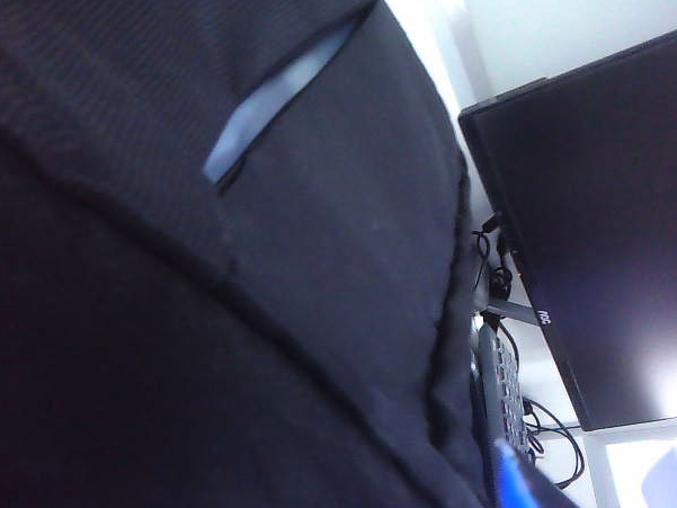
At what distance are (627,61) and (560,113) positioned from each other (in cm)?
5.7

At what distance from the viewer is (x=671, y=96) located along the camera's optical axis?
386 mm

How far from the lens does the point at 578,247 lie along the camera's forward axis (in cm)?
49.8

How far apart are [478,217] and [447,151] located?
0.332 meters

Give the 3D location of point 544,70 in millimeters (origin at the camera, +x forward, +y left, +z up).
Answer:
(513, -208, 185)

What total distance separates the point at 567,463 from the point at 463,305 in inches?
30.01

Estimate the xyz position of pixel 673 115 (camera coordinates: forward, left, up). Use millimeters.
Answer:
(395, -262, 109)

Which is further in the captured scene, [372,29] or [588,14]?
[588,14]

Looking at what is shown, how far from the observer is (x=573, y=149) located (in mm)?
428

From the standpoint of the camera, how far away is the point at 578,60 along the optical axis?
1.648 feet

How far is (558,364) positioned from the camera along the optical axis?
0.628m

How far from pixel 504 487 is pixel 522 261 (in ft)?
1.532

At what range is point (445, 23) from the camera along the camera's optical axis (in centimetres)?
46.7

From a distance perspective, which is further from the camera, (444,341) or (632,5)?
(632,5)

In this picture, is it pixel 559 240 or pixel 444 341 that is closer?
pixel 444 341

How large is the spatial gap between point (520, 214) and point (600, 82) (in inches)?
5.33

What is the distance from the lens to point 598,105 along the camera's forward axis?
400 mm

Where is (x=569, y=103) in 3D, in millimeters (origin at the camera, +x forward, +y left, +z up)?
(403, -183, 120)

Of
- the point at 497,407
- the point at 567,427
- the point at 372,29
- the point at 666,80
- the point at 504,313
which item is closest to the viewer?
the point at 372,29

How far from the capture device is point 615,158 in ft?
1.405

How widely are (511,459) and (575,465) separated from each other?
2.973 ft

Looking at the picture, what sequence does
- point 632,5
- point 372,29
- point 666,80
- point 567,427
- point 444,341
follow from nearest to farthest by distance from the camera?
1. point 372,29
2. point 444,341
3. point 666,80
4. point 632,5
5. point 567,427

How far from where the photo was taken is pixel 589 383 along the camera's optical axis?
641 millimetres
